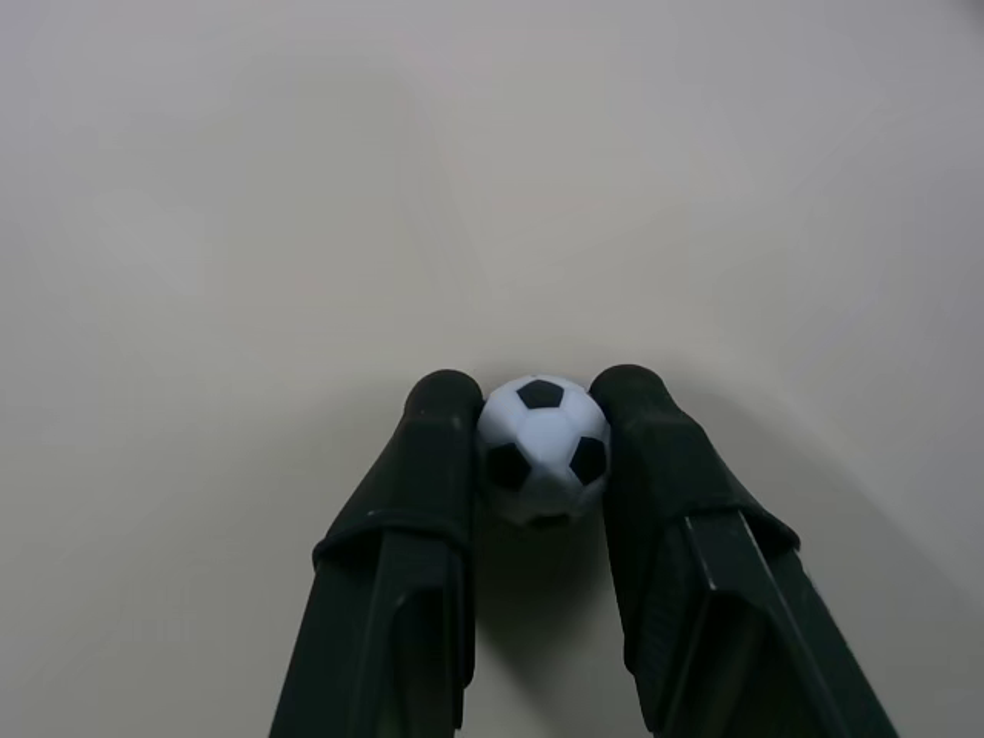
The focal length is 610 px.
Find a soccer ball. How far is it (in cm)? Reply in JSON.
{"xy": [543, 451], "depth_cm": 7.7}
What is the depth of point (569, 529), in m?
0.095
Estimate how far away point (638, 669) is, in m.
0.070
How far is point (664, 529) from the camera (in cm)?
6.3
